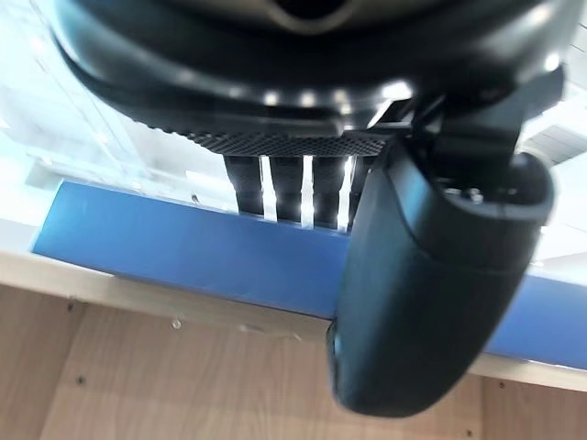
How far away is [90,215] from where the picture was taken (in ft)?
0.323

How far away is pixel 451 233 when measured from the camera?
45 mm

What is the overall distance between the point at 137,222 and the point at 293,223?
0.192ft

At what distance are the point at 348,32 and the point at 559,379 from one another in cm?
18.8

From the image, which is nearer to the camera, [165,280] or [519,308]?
[165,280]

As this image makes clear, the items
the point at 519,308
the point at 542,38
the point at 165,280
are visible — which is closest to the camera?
the point at 542,38

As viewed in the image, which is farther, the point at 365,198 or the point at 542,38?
the point at 365,198

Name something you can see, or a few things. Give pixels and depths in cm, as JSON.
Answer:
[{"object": "folder", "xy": [165, 248], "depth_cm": 9.9}]

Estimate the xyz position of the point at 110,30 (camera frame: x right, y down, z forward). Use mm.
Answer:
(-29, -30, 40)

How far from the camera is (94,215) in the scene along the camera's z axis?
0.324 ft

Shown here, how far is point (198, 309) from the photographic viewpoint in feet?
0.385

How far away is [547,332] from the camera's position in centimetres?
12.5

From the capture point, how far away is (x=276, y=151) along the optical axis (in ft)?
0.264

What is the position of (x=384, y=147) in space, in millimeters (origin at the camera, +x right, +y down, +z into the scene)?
(17, -19, 60)

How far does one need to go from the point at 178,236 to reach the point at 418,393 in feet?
0.293

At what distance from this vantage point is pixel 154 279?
0.097 meters

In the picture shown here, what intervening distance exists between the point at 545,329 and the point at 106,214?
0.627 feet

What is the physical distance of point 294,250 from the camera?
4.20 inches
